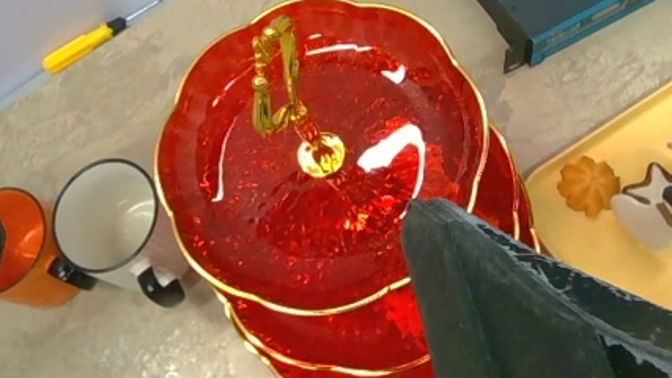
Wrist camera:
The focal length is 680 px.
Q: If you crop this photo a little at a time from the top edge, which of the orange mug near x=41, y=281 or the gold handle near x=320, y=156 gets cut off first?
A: The gold handle
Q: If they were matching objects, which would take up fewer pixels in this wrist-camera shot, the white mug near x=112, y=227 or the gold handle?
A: The white mug
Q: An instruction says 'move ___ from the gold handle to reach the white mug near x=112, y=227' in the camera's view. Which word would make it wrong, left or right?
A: Right
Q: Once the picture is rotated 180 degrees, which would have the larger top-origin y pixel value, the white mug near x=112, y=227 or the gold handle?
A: The gold handle
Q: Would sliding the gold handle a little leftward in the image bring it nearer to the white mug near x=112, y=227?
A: Yes
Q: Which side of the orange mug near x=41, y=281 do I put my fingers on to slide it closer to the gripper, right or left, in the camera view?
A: Left
